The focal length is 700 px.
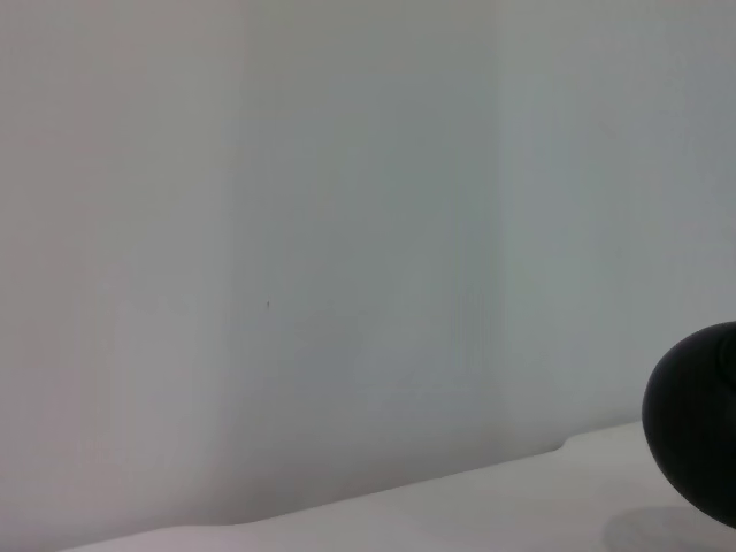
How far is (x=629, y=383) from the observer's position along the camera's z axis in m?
0.738

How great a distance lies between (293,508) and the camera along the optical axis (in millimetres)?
554

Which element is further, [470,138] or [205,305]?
[470,138]

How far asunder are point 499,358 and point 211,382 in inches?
10.79

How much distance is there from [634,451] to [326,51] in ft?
1.472

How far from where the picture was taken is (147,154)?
481 millimetres

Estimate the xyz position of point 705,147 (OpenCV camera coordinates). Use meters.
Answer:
(0.374, -0.143, 0.767)

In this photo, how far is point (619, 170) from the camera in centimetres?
70.6

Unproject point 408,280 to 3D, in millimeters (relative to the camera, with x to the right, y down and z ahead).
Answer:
(41, 1, 592)

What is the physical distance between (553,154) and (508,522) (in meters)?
0.341

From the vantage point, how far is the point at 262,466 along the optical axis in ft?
1.768

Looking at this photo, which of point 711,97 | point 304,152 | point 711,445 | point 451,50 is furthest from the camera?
point 711,97

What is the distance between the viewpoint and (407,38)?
1.881ft

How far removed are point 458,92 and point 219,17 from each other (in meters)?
0.213

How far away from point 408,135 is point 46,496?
14.90 inches

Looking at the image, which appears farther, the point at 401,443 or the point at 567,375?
the point at 567,375

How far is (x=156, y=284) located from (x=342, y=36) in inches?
9.32

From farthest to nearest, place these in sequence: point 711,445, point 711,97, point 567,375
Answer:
point 711,97 → point 567,375 → point 711,445

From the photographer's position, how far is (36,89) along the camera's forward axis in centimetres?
44.6

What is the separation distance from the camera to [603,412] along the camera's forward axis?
2.367 ft

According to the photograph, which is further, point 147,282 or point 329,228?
point 329,228

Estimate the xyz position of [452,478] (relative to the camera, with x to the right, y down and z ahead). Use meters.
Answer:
(0.077, 0.167, 0.585)

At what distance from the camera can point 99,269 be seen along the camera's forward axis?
47.1 centimetres
